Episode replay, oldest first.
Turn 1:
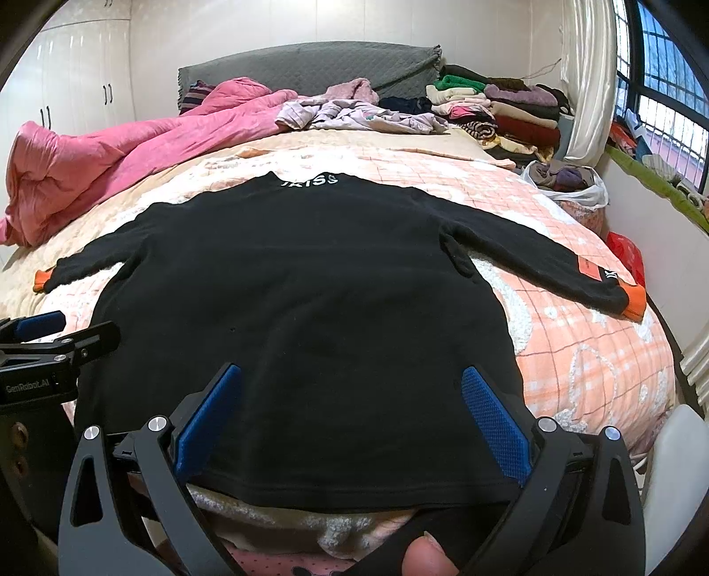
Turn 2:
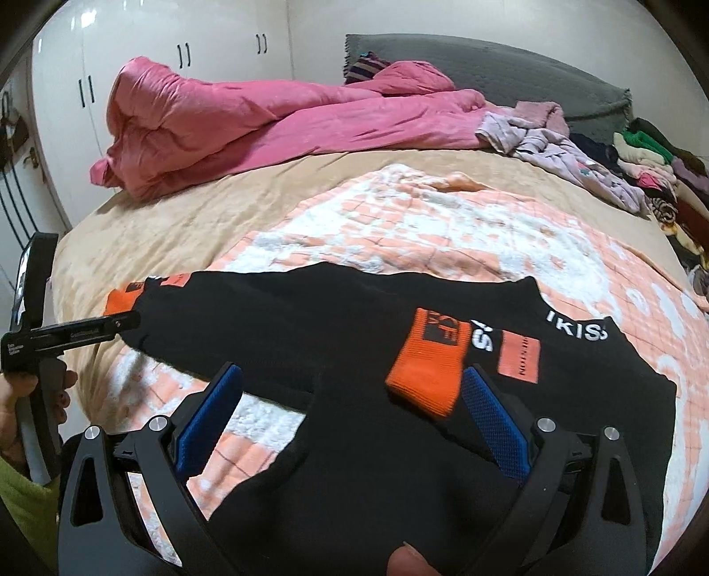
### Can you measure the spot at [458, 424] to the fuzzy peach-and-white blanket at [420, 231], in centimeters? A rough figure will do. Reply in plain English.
They're about 27 centimetres apart.

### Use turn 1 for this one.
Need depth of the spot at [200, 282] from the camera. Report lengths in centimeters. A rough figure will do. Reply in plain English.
The spot at [200, 282] sits about 24 centimetres away.

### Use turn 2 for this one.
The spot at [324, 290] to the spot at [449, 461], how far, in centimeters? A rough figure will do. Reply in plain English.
~18 centimetres

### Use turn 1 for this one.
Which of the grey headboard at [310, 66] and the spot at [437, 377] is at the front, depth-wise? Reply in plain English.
The closer one is the spot at [437, 377].

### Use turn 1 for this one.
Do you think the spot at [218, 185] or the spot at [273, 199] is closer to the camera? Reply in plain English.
That would be the spot at [273, 199].

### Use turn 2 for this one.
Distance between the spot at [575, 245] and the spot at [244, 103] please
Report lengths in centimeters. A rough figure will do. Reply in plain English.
Best guess: 80 centimetres.

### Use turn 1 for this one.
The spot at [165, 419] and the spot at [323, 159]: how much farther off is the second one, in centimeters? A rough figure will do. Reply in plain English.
Around 50 centimetres deeper.

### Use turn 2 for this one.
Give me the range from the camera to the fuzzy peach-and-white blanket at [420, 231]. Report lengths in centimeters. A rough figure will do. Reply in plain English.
The camera is 36 centimetres from the fuzzy peach-and-white blanket at [420, 231].

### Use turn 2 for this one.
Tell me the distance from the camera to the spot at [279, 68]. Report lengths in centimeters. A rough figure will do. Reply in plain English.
The spot at [279, 68] sits about 185 centimetres away.

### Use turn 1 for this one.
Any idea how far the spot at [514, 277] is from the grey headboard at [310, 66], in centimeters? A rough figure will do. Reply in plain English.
About 215 centimetres apart.

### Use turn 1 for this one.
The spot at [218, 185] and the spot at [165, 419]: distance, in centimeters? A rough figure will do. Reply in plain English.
Around 48 centimetres, point to point.

